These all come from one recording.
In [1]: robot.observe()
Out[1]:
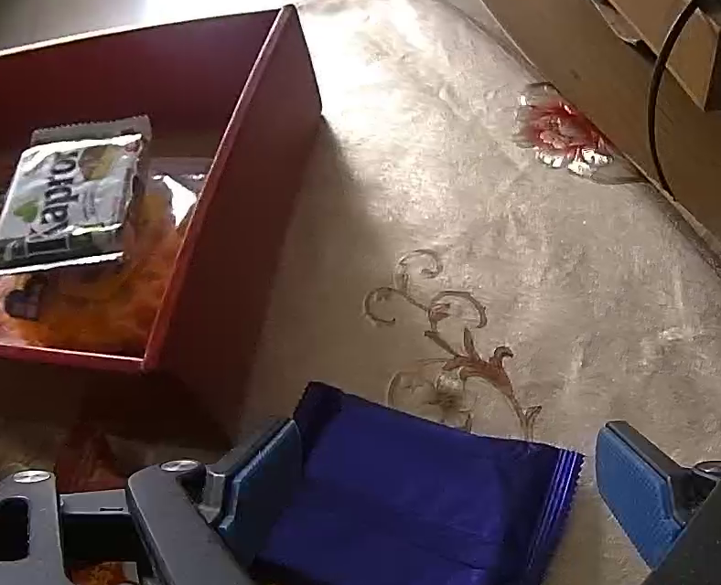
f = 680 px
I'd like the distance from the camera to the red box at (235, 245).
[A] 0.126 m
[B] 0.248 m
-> [B] 0.248 m
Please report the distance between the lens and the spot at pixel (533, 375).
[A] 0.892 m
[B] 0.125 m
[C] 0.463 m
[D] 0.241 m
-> [D] 0.241 m
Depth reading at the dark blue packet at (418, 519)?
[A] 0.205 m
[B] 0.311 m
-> [A] 0.205 m
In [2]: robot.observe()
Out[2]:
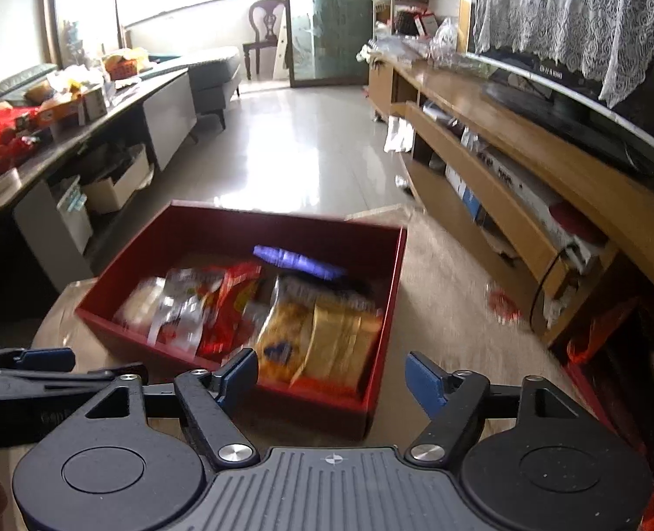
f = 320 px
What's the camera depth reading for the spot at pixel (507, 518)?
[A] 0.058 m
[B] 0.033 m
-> [B] 0.033 m
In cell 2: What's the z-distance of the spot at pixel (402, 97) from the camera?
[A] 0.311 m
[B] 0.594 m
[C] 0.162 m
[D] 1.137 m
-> [D] 1.137 m
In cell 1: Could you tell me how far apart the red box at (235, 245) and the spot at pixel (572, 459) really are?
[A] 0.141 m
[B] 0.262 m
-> [A] 0.141 m
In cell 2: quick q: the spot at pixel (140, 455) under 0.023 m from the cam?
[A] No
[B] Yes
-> [A] No
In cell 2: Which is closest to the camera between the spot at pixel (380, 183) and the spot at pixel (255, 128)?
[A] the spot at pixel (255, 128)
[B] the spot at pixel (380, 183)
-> [B] the spot at pixel (380, 183)
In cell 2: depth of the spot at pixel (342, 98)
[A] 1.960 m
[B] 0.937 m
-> [A] 1.960 m
